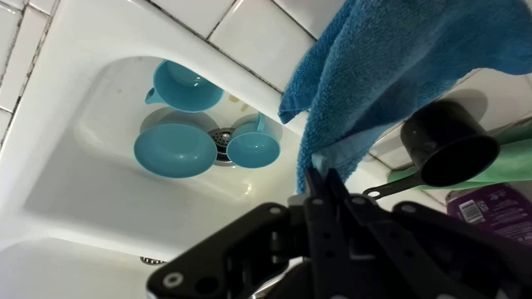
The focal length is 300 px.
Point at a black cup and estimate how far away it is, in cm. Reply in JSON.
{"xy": [451, 153], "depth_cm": 31.7}
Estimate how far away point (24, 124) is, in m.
0.286
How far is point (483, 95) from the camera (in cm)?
32.3
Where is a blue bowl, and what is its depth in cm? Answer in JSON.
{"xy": [175, 150], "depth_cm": 56.6}
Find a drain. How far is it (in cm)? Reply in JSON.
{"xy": [223, 136], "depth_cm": 56.0}
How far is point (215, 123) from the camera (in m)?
0.542
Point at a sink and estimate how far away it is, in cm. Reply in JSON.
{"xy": [83, 50], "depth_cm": 24.1}
